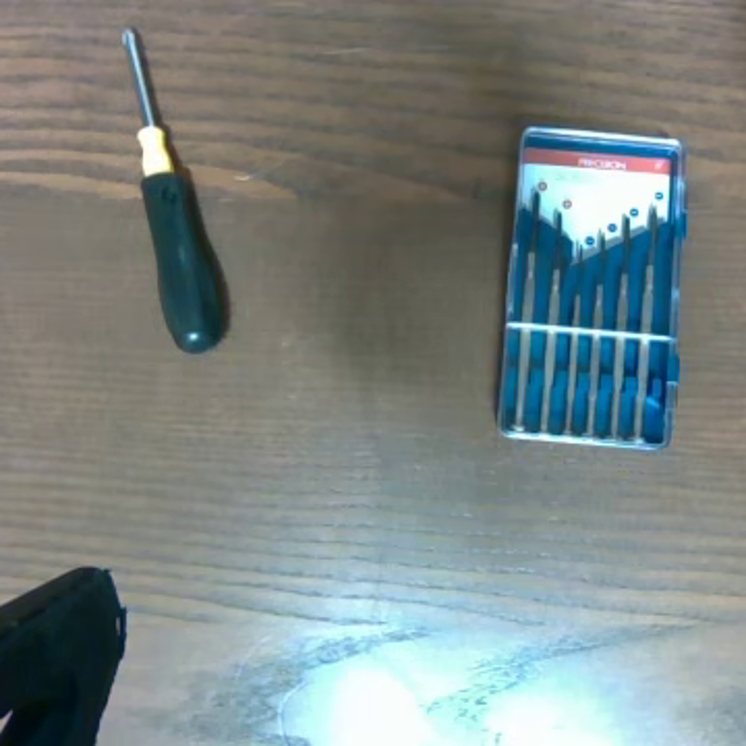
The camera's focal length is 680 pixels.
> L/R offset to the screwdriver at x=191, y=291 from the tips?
Left by 4.2 inches.
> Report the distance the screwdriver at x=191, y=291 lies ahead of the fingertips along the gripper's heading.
7.4 inches.
